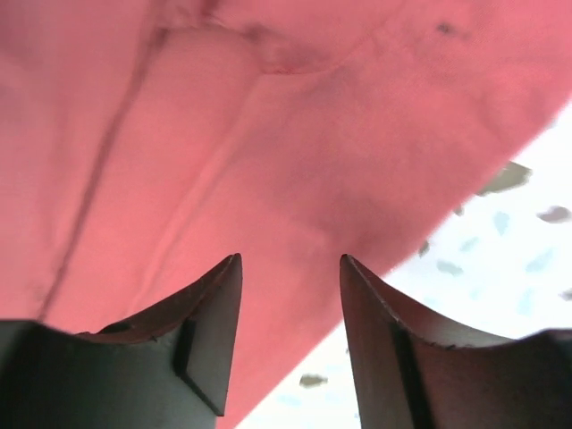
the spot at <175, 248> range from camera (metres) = 0.223
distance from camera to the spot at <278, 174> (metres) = 0.193
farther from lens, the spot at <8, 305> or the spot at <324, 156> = spot at <8, 305>
